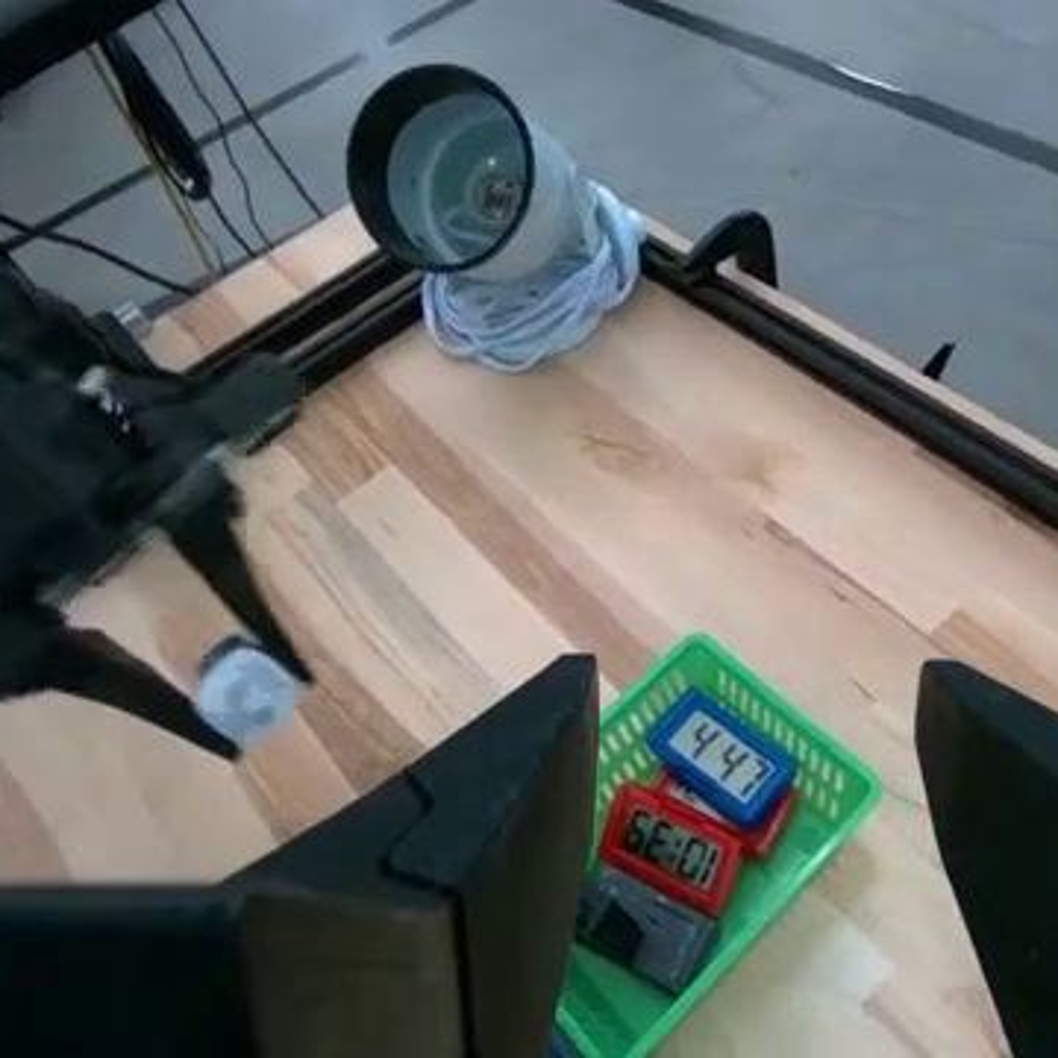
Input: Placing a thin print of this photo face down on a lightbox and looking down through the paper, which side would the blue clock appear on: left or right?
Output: left
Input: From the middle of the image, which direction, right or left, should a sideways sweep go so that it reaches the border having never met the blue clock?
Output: left
